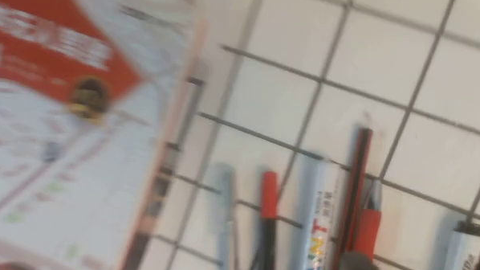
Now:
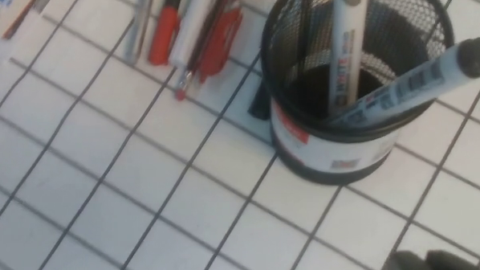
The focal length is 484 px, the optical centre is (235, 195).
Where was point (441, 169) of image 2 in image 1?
out of view
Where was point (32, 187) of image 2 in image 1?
out of view
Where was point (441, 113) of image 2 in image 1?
out of view
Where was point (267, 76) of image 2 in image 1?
out of view
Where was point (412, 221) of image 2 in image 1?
out of view
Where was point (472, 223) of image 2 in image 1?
out of view
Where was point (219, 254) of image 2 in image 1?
out of view
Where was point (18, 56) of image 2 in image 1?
out of view
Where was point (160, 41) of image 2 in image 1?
out of view
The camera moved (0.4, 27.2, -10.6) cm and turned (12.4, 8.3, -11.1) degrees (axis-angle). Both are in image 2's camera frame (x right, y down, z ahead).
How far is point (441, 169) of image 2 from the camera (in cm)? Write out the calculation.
Match in image 1: out of view, so can't triangulate
Estimated depth ≈ 31.4 cm
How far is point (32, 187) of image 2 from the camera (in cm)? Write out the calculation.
Match in image 1: out of view, so can't triangulate
Estimated depth ≈ 33.8 cm
